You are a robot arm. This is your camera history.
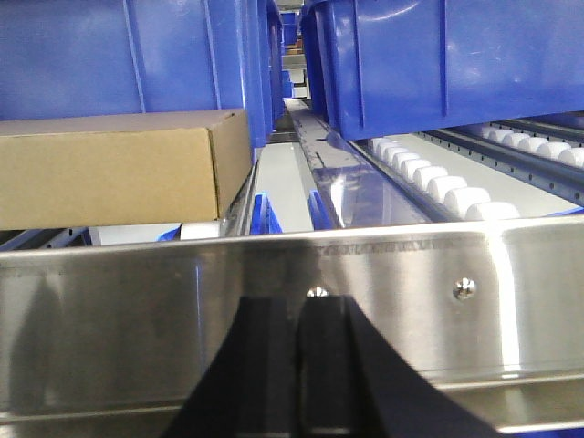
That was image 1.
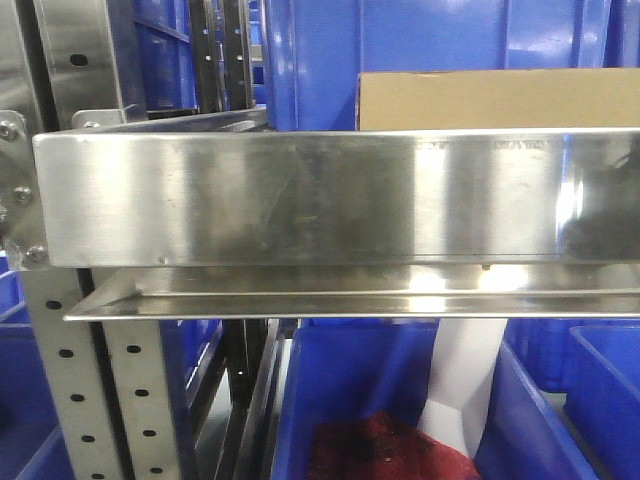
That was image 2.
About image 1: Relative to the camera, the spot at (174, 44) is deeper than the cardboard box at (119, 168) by twelve centimetres.
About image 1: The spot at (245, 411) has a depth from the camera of seven centimetres.
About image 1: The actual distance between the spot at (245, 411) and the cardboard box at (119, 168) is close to twenty-one centimetres.
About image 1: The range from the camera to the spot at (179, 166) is twenty-six centimetres.
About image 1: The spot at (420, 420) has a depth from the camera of six centimetres.
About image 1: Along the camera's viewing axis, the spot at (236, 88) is thirty-nine centimetres out.
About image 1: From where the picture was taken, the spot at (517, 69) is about fifty-four centimetres away.
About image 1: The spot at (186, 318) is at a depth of eighteen centimetres.
